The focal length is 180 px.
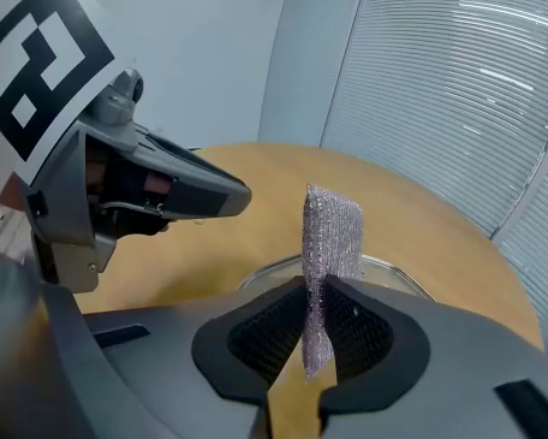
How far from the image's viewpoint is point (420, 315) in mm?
53

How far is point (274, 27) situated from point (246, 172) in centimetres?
188.7

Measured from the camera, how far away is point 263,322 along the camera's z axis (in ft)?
0.24

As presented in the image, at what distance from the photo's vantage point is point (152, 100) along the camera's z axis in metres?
1.52

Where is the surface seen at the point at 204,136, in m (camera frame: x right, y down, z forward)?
(-0.812, -0.904, 1.909)

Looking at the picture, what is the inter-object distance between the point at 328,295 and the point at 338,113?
3.523 feet

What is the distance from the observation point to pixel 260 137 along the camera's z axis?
194.2 centimetres

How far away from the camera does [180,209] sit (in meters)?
0.10

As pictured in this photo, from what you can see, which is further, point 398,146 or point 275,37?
point 275,37

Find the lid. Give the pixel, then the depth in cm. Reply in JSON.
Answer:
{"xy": [397, 272], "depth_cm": 24.9}

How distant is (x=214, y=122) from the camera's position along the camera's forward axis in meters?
1.82

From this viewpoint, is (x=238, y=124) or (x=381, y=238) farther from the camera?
(x=238, y=124)

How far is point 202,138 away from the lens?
192.6cm

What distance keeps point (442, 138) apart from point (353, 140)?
1.516 feet

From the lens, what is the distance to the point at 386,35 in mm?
472

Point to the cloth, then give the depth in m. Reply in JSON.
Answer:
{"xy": [331, 225], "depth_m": 0.115}

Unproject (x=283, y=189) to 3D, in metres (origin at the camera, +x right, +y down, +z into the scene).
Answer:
(0.020, -0.069, 0.416)

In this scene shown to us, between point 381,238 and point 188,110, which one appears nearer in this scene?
point 381,238

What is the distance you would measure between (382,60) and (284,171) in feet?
2.48
